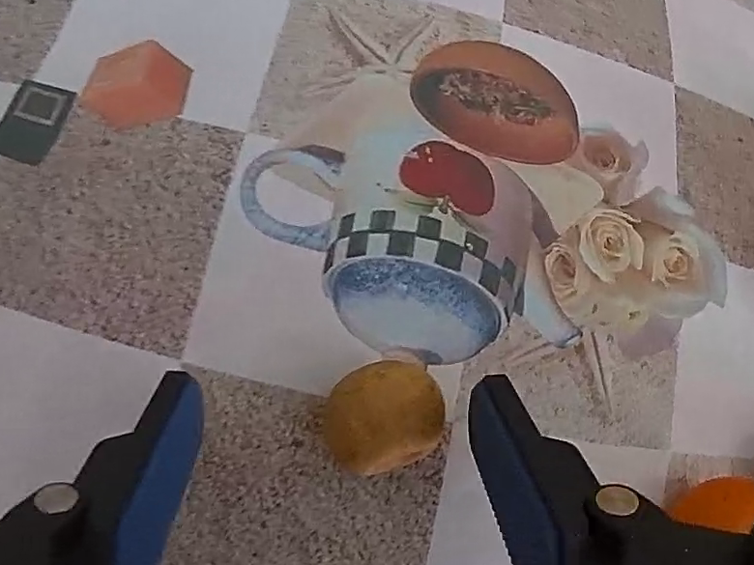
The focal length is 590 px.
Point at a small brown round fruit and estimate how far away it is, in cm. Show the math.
Position in the image: (381, 421)
Endpoints: (326, 443), (439, 390)
Apparent span = √((439 − 326)² + (443 − 390)²) = 125 px
True span ≈ 2.6 cm
Distance = focal length × true span / apparent span = 590 × 2.6 / 125 = 12.3 cm
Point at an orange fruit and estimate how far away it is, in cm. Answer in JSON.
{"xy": [731, 503], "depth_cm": 10.9}
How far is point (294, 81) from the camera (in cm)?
16.1
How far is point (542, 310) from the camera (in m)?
0.146
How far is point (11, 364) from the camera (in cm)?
12.6
